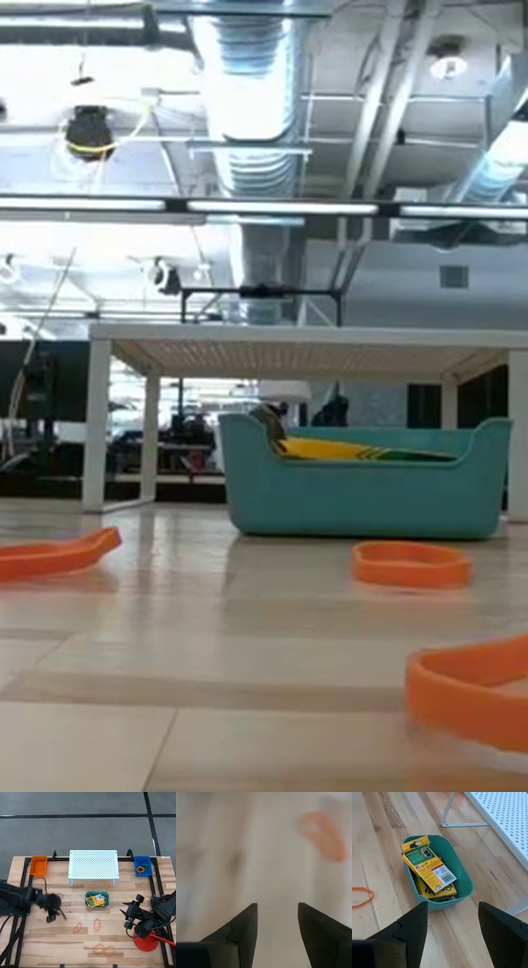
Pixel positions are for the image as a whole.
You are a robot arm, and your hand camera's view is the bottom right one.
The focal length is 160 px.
Counting only the direction the gripper points, the teal bin at 454,870 is ahead of the jaw tips by 234mm.
The horizontal offset in the image from the tool tip to the teal bin at 454,870 is 23mm to the right.
